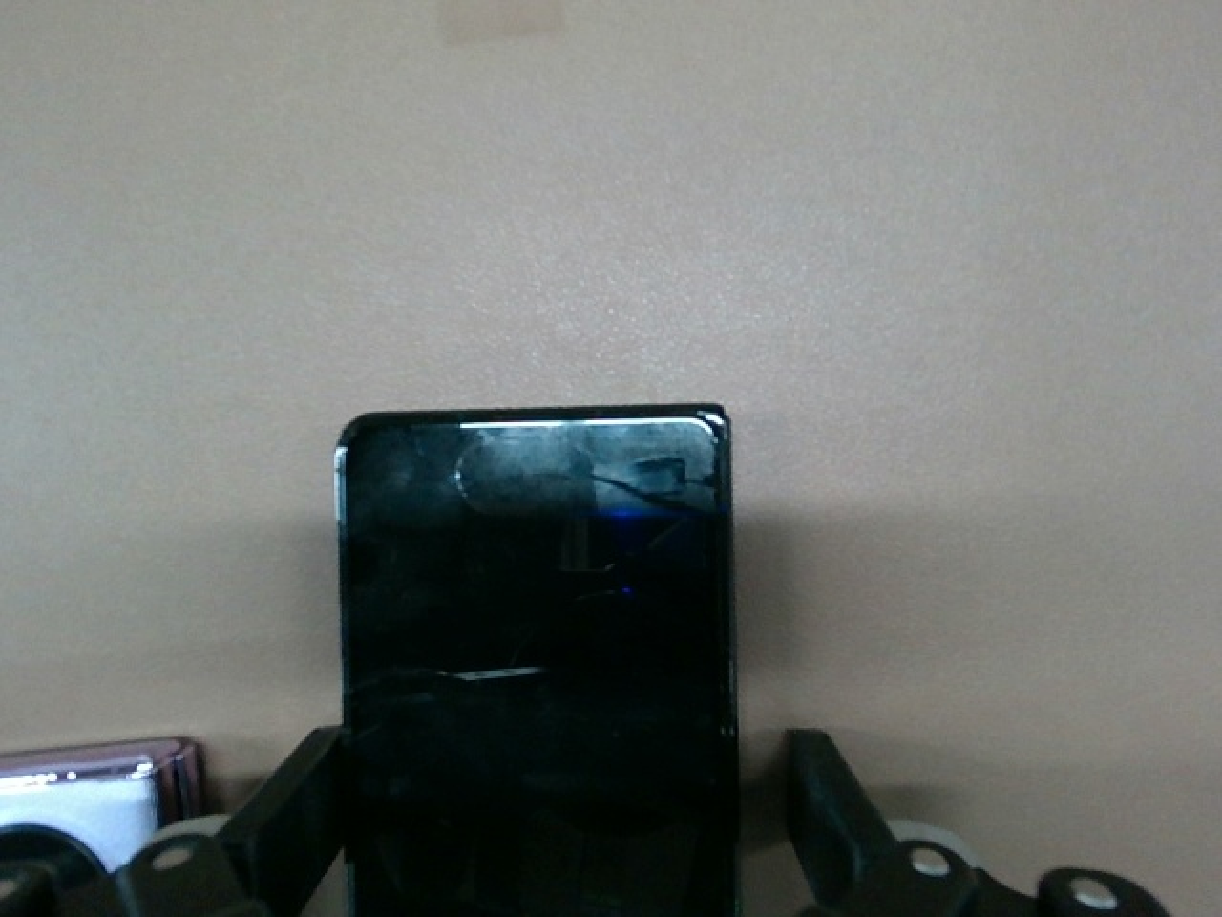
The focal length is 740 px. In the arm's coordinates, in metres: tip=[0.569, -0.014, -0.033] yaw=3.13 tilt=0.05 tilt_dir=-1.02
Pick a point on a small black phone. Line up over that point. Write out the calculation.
Small black phone: at (541, 721)
Going straight down, the gripper lands at: (570, 746)
Error right in the picture ≈ 0.000 m
Error up in the picture ≈ 0.022 m
Picture right, in the arm's axes = (cos(yaw), sin(yaw)) = (cos(3.13), sin(3.13)) = (-1.000, 0.012)
Picture up, in the arm's axes = (-sin(yaw), cos(yaw)) = (-0.012, -1.000)
Move = error right * picture right + error up * picture up = 0.000 * (-1.000, 0.012) + 0.022 * (-0.012, -1.000) = (0.000, -0.022) m
Target = tip + move = (0.569, -0.014) + (0.000, -0.022) = (0.569, -0.036) m
Length of the move = sqrt(0.000^2 + (-0.022)^2) = 0.022 m
Lined up already (within 0.02 m)? 0.022 >= 0.02, so no
